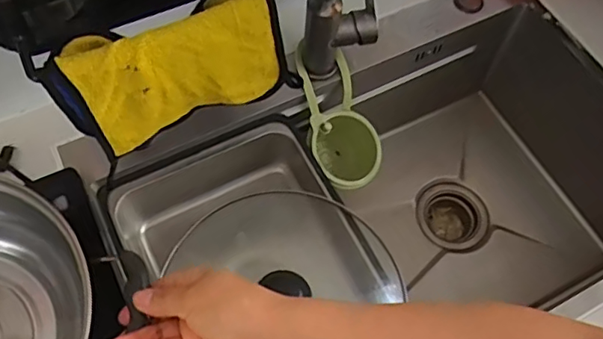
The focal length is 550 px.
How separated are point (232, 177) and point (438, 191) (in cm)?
35.3

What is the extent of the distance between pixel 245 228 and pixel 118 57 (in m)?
0.305

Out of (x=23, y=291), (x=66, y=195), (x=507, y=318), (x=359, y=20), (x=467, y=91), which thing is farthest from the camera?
(x=467, y=91)

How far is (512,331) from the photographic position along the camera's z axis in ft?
1.183

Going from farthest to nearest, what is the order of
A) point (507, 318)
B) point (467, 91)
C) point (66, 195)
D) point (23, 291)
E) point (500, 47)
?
point (467, 91), point (500, 47), point (66, 195), point (23, 291), point (507, 318)

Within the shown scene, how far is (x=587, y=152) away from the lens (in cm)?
79.5

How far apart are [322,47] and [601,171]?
446 millimetres

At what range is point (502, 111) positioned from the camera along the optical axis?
2.986 feet

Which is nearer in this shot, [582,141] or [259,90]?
[259,90]

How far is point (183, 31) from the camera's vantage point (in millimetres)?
441

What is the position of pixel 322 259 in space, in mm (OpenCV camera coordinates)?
(26, 109, 670)

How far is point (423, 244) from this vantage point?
2.805 ft

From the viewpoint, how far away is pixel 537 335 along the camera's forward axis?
1.174 ft

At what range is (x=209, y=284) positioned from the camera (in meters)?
0.394

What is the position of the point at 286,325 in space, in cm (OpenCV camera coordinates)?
(-1.0, 10.6, 37.4)

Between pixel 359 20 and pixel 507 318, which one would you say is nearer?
pixel 507 318

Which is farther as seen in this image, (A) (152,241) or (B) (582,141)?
(B) (582,141)

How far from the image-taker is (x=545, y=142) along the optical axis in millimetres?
858

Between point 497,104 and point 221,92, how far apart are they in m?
0.568

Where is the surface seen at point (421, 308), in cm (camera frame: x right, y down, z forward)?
(8.3, 9.6, 38.1)

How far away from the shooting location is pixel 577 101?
2.565ft

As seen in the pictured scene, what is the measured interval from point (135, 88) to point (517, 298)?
27.71 inches

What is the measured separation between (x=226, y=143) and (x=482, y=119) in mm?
483
